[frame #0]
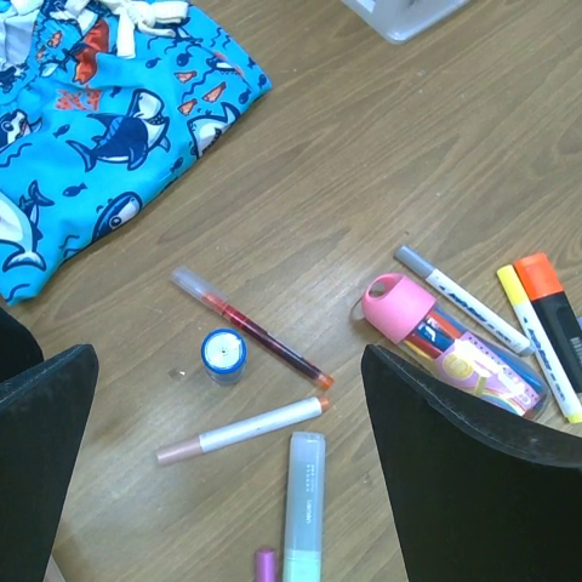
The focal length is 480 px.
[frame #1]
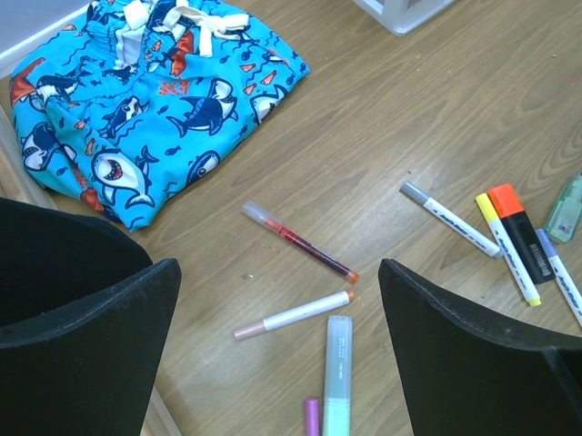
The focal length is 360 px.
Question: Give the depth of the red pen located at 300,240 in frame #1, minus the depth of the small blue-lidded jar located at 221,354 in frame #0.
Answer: 8.1 centimeters.

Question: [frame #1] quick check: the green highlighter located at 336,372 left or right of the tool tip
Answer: Right.

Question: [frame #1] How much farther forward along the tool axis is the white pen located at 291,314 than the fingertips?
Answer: 7.3 centimeters.

